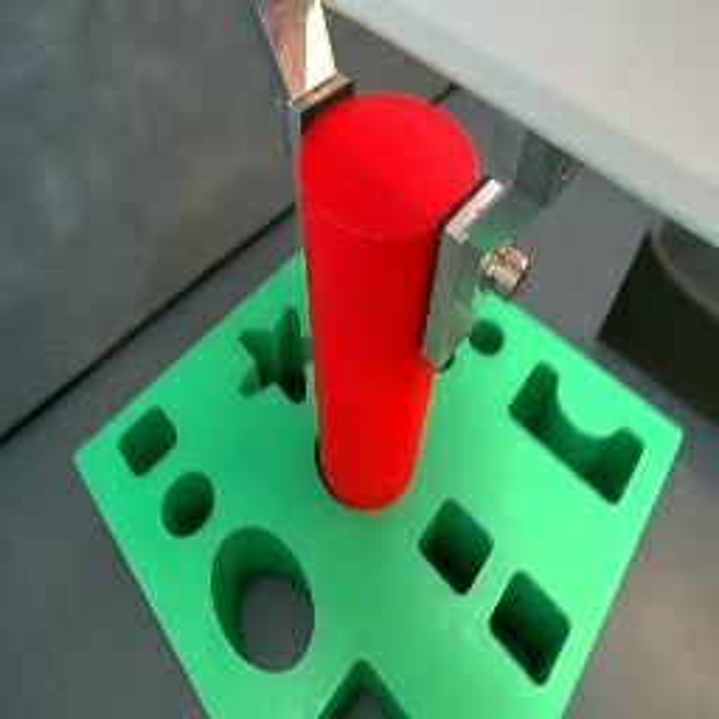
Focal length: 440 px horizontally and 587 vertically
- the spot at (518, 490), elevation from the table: 50 millimeters.
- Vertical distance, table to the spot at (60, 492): 0 millimeters.
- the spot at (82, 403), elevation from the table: 0 millimeters.
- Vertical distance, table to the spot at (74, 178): 73 millimeters.
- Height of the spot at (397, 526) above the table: 50 millimeters.
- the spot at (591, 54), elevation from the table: 221 millimeters.
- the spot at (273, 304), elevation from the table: 49 millimeters.
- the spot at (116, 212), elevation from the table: 52 millimeters.
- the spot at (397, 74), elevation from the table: 20 millimeters.
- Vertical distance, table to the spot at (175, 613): 49 millimeters.
